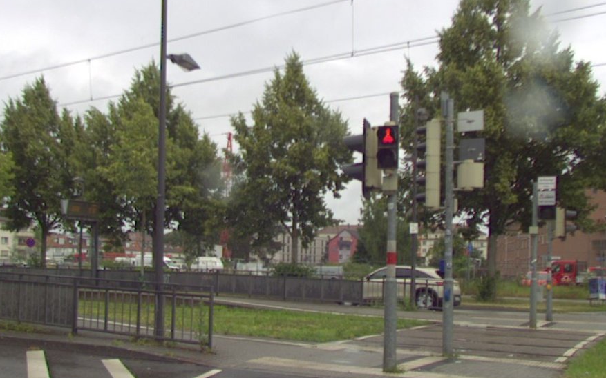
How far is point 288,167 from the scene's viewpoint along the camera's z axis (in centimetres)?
3470

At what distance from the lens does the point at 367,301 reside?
23.9m

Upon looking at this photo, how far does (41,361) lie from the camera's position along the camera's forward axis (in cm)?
915

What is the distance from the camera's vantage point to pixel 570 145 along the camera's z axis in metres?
30.3

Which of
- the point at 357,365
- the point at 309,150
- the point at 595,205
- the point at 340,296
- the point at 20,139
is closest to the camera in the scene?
the point at 357,365

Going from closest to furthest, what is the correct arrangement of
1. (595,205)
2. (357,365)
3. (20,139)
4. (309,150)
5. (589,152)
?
(357,365) → (589,152) → (595,205) → (309,150) → (20,139)

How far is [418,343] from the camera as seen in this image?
13.1 m

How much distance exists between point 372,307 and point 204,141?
24.6 metres

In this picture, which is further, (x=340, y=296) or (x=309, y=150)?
(x=309, y=150)

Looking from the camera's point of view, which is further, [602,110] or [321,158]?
[321,158]

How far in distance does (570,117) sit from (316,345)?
73.8ft

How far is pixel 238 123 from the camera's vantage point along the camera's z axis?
3594 centimetres

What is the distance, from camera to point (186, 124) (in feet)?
134

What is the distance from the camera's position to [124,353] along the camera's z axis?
31.6ft

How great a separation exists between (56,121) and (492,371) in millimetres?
42212

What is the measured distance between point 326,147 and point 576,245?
186 ft

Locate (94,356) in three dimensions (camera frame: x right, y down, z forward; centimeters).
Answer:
(-310, 242, 986)

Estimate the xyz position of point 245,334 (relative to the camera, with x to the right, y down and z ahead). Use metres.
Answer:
(-1.14, 2.80, 13.43)

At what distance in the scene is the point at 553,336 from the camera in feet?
49.4

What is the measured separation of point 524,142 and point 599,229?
5462mm

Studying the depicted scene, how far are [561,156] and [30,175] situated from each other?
33055 millimetres

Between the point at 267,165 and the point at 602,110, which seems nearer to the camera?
the point at 602,110

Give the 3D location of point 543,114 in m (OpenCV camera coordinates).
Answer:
(9.72, -2.86, 29.56)
